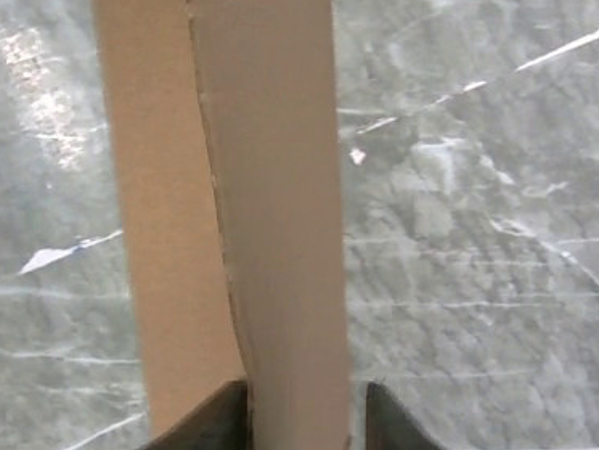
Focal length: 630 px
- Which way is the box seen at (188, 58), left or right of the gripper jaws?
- left
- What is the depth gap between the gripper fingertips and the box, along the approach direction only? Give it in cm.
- 4.1 cm
